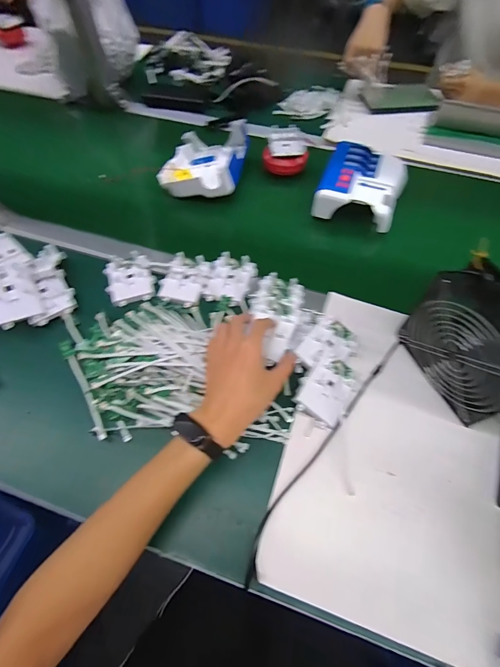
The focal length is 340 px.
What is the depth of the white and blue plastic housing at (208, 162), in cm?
65.9
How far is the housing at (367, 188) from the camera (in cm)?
62.1
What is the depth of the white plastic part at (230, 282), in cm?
53.2
